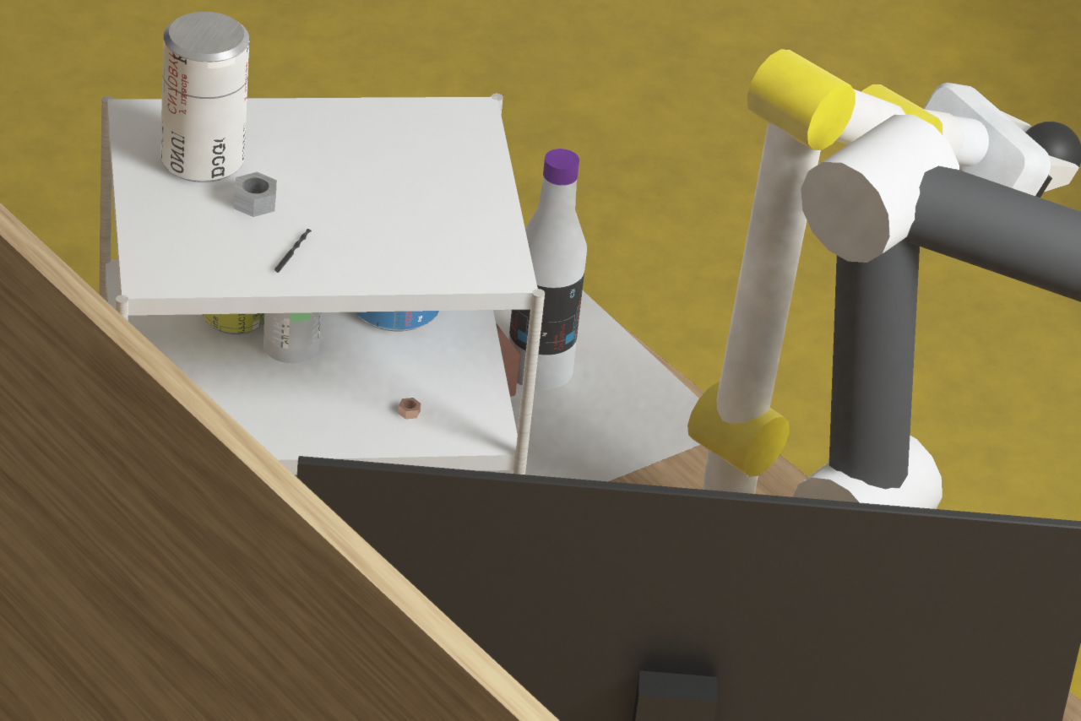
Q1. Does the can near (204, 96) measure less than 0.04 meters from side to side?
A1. no

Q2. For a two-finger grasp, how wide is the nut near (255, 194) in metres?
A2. 0.03 meters

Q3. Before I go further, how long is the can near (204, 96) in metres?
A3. 0.13 meters

